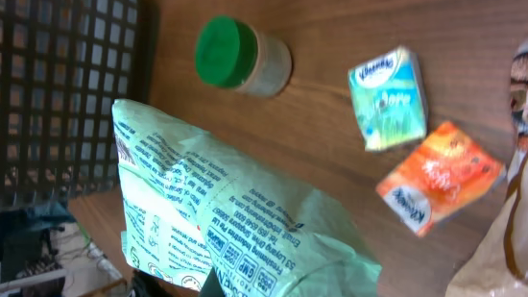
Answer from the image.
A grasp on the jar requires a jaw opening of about 6 cm.
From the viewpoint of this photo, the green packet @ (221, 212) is 8 cm away.
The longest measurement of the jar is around 10 cm.
